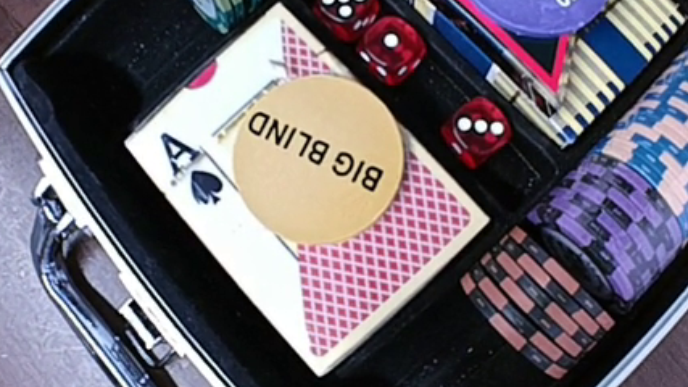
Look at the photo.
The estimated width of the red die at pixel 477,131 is 1.9 cm.
